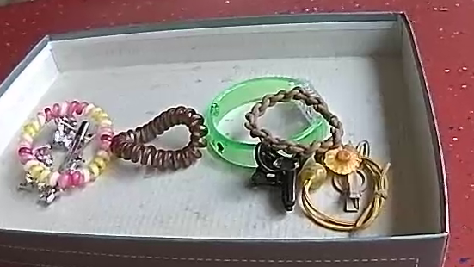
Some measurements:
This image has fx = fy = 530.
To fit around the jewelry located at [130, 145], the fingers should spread 4.8 centimetres.
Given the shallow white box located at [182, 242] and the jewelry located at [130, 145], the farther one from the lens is the jewelry.
